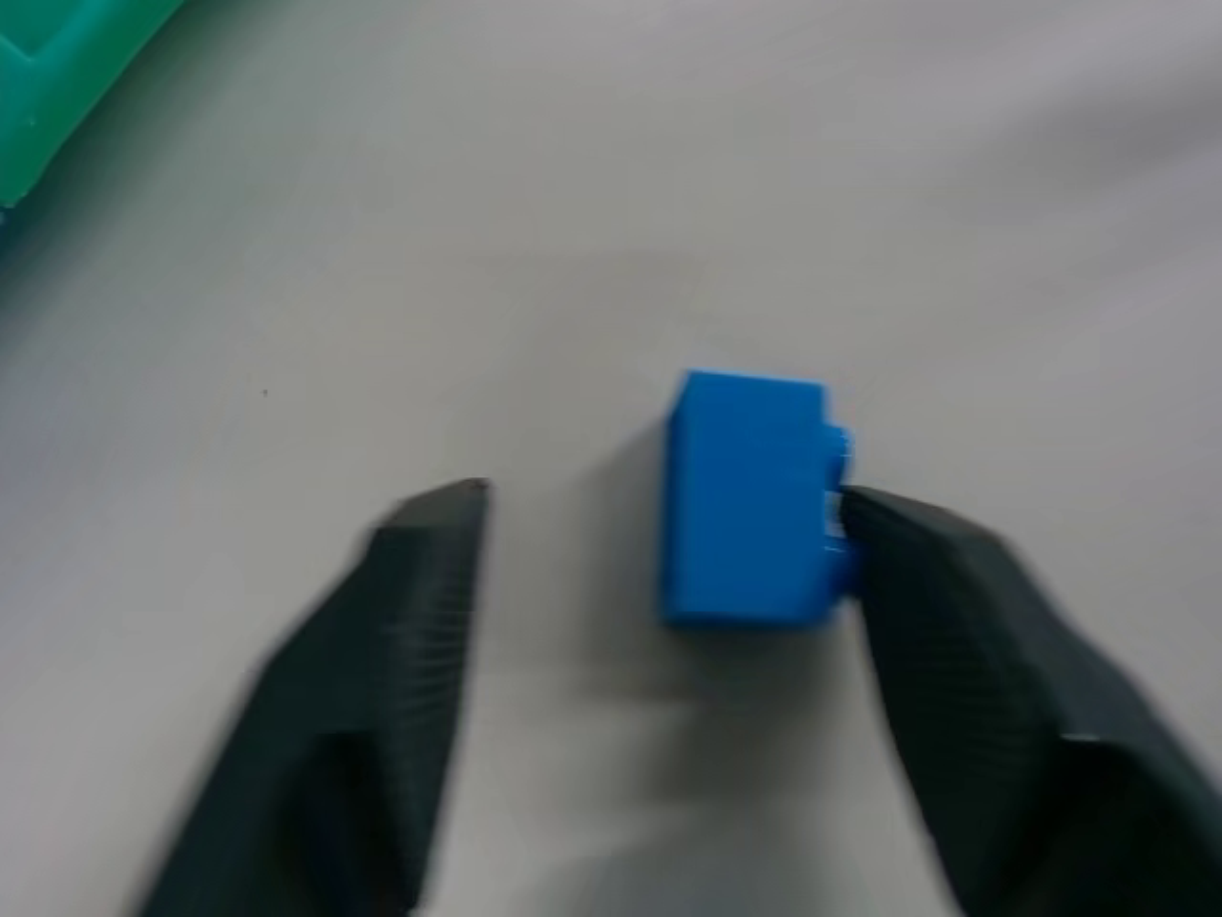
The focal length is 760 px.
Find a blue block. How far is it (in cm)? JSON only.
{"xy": [757, 457], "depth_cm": 9.9}
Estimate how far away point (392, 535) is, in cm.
8.0
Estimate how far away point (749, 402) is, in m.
0.100
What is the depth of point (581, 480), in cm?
11.0
